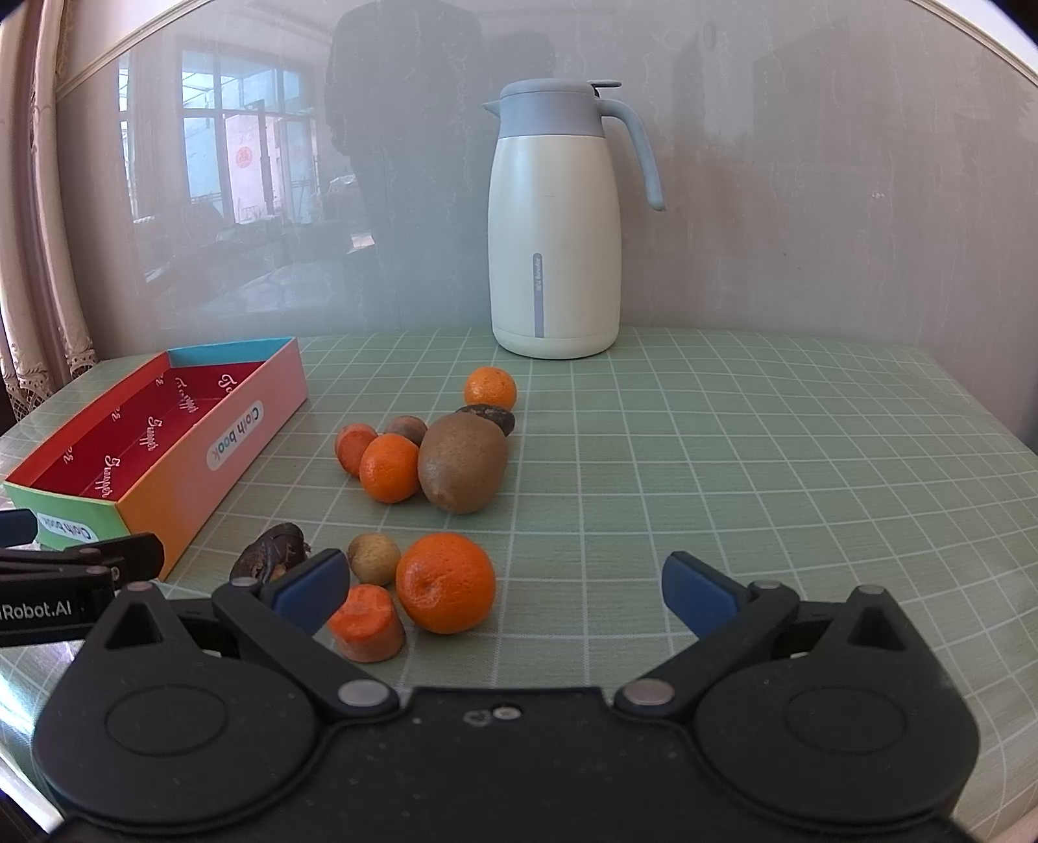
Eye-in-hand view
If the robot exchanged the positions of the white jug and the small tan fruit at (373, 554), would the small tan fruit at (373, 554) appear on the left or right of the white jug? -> right
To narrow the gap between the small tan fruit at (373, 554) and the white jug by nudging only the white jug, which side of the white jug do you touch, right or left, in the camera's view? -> right
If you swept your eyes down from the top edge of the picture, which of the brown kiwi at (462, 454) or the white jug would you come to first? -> the white jug
